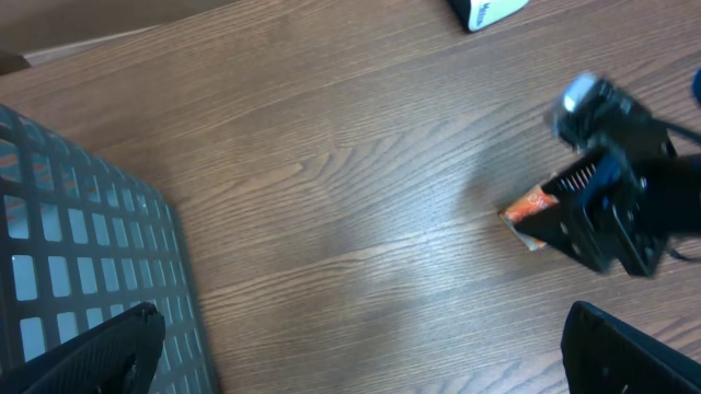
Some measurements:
The distance from the surface at x=264, y=304 to the surface at x=410, y=351 is 174 mm.
The 3D distance between the surface at x=273, y=131 and the surface at x=630, y=84 comes to 435 mm.
Along the camera's viewing axis, the surface at x=594, y=218 is 245 mm out.
From the surface at x=595, y=242 to the surface at x=594, y=218 it is 21 mm.
Measured from the camera, the surface at x=630, y=84 is 419 mm away.
The camera is separated from the surface at x=290, y=83 by 460 mm.
